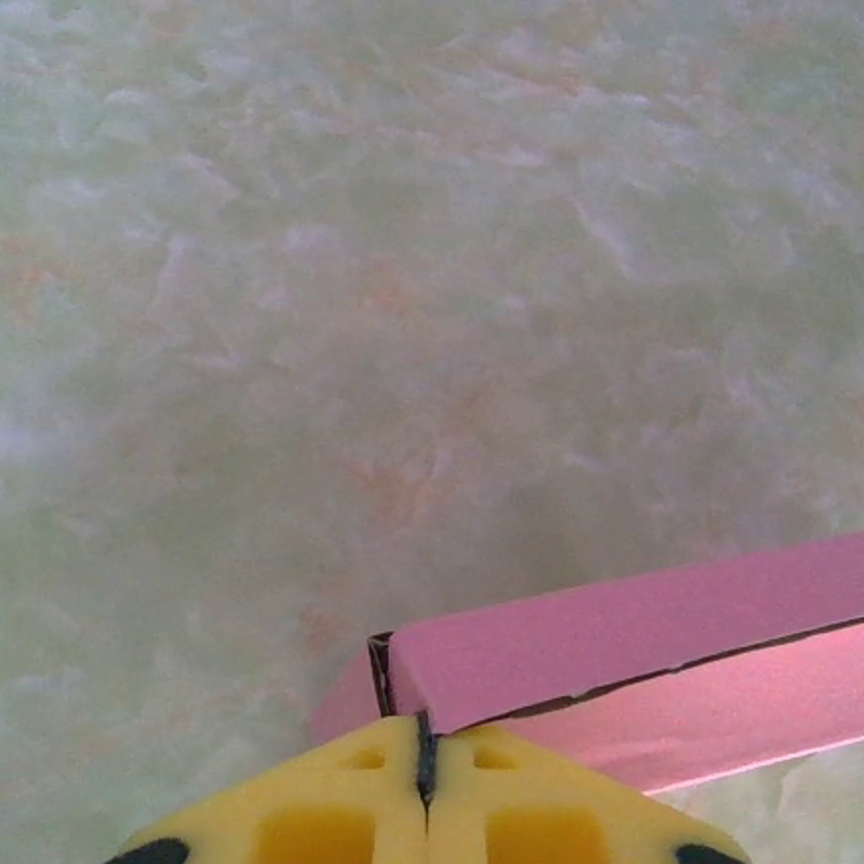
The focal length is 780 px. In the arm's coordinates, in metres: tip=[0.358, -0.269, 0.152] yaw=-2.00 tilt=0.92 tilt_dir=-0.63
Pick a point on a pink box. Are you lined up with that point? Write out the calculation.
Pink box: pixel (671, 679)
Going straight down, the gripper lands at: (429, 715)
Error right in the picture ≈ 0.035 m
Error up in the picture ≈ 0.006 m
Picture right, in the arm's axes = (cos(yaw), sin(yaw)) = (cos(-2.00), sin(-2.00)) = (-0.416, -0.909)
Picture up, in the arm's axes = (-sin(yaw), cos(yaw)) = (0.909, -0.416)
Move = error right * picture right + error up * picture up = 0.035 * (-0.416, -0.909) + 0.006 * (0.909, -0.416) = (-0.009, -0.034) m
New position = tip + move = (0.358, -0.269) + (-0.009, -0.034) = (0.349, -0.303) m
Length of the move = sqrt((-0.009)^2 + (-0.034)^2) = 0.035 m
Lined up (within 0.02 m)? 0.035 >= 0.02, so no
